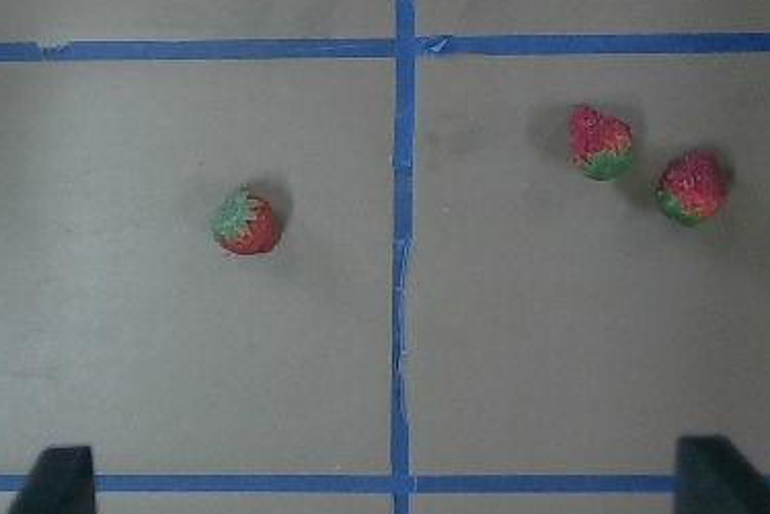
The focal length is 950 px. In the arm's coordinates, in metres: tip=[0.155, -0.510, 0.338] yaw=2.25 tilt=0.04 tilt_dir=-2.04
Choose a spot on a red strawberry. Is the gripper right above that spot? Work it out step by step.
Red strawberry: at (247, 229)
Where the gripper would land: (348, 188)
Gap right in the picture ≈ -0.050 m
Gap up in the picture ≈ -0.016 m
Picture right, in the arm's axes = (cos(yaw), sin(yaw)) = (cos(2.25), sin(2.25)) = (-0.628, 0.778)
Picture up, in the arm's axes = (-sin(yaw), cos(yaw)) = (-0.778, -0.628)
Move = gap right · picture right + gap up · picture up = -0.050 · (-0.628, 0.778) + (-0.016) · (-0.778, -0.628) = (0.044, -0.029) m
Target = tip + move = (0.155, -0.510) + (0.044, -0.029) = (0.199, -0.539) m
Length of the move = √(0.044² + (-0.029)²) = 0.053 m
Lined up (within 0.02 m)? 0.053 ≥ 0.02, so no
